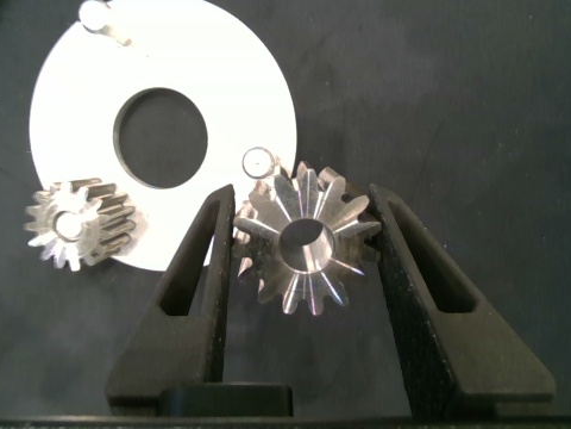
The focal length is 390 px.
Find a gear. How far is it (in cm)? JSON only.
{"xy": [83, 227], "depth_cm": 17.7}
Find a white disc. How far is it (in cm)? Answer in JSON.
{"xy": [194, 54], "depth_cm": 18.7}
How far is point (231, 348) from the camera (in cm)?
21.8
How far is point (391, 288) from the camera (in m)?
0.096
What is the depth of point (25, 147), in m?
0.209
